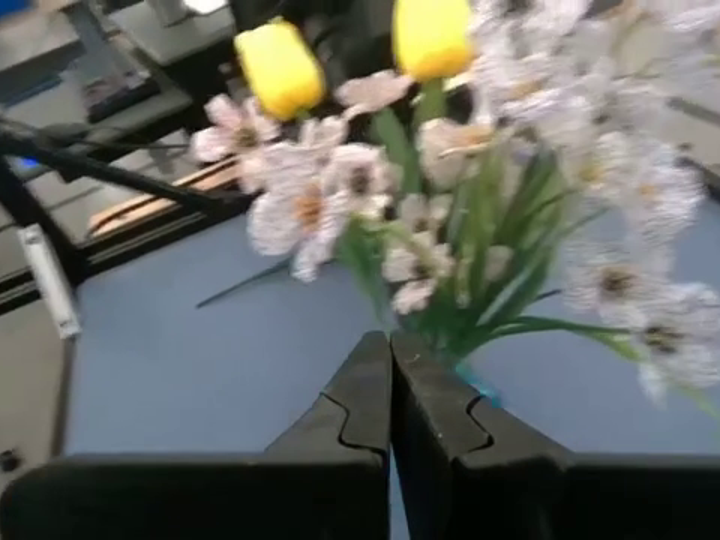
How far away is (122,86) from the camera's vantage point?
97.8 cm

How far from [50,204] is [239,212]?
24.7 cm

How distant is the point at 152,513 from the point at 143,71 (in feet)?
3.790

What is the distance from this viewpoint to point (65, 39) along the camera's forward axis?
2333 millimetres

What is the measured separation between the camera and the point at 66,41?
233.5 cm

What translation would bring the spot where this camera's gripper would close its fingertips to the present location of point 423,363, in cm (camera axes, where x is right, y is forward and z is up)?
(0.5, -2.3, 0.3)

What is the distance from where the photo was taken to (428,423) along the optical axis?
0.068 m

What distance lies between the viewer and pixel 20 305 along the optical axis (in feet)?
2.235

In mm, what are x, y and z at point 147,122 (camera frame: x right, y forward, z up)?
(-408, 914, 284)

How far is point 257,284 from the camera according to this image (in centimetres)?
59.7

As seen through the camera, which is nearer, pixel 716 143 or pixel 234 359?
pixel 234 359

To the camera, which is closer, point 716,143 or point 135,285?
point 135,285

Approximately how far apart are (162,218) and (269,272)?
0.234m

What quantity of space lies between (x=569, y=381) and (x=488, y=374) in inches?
2.64

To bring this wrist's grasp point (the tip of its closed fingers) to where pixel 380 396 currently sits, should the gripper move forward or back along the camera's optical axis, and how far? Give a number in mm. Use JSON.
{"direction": "back", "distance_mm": 36}

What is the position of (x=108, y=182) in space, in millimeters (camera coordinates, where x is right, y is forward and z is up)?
(-331, 624, 116)

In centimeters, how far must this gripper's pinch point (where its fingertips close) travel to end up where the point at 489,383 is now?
34.5

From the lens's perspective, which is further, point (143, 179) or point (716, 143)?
point (716, 143)

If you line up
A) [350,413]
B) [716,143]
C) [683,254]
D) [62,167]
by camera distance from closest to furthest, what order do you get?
[350,413], [683,254], [62,167], [716,143]

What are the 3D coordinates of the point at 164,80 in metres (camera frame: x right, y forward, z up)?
(-0.397, 0.966, 0.385)

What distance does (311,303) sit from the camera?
21.77 inches

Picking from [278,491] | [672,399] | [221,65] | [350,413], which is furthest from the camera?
[221,65]

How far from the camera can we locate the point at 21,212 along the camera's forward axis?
1.961 feet

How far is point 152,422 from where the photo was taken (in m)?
0.482

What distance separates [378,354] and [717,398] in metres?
0.410

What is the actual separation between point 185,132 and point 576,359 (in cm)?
86.2

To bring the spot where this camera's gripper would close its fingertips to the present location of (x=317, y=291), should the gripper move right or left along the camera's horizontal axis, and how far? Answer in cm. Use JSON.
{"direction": "left", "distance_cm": 5.7}
